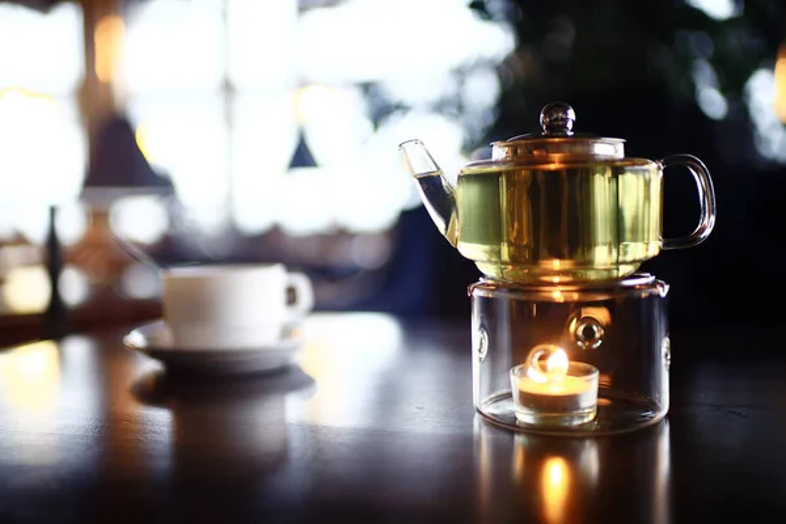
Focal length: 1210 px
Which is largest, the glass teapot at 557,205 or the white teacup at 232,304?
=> the glass teapot
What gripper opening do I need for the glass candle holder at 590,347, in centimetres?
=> roughly 10.7 cm
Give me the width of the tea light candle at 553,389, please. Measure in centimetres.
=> roughly 4.2 cm
